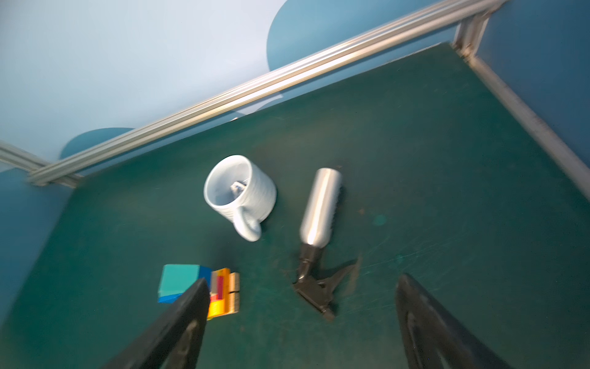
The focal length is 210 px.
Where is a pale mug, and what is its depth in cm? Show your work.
Position in the image: (253, 194)
Endpoints: (212, 169), (266, 216)
Apparent size = √((266 − 212)² + (216 − 169)²) = 72 px
Physical size ≈ 12.3 cm
Depth = focal length × physical size ÷ apparent size = 210 × 12.3 ÷ 72 = 35.9 cm
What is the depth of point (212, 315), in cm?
30.1
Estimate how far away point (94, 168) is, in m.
0.670
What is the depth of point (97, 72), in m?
0.445
